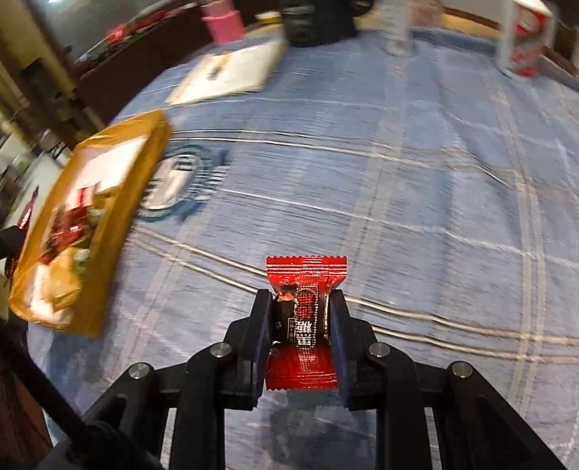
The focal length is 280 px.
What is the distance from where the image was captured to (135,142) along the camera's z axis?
379 mm

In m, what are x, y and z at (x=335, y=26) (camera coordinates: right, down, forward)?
(0.077, -0.366, 0.378)

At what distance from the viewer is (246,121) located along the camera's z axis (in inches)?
12.80

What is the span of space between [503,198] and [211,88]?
439 millimetres

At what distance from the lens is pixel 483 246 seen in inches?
6.95

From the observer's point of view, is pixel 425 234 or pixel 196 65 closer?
pixel 425 234

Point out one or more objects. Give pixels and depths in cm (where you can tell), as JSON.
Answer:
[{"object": "red-and-white bottle", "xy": [524, 31]}, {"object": "white notebook", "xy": [231, 72], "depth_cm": 41.2}, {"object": "small bright-red candy packet", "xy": [305, 277], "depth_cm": 12.7}, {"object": "pink cup", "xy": [222, 20], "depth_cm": 53.2}, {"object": "cloth", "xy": [181, 183], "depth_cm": 29.5}, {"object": "white pump bottle", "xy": [394, 9], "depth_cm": 27.6}]

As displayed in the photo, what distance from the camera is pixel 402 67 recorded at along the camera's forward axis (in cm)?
31.9

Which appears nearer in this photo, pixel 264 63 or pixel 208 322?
pixel 208 322

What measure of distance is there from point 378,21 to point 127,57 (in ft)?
4.031

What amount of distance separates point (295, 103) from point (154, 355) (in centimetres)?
31.9

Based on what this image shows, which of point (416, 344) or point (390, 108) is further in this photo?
point (390, 108)

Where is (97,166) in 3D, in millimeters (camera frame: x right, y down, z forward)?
(-337, -115, 385)

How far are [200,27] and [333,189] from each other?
146.4 cm

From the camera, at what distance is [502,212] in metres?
0.183

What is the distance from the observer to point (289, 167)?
0.265 metres

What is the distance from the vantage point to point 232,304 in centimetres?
20.7

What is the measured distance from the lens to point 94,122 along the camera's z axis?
109.2 cm
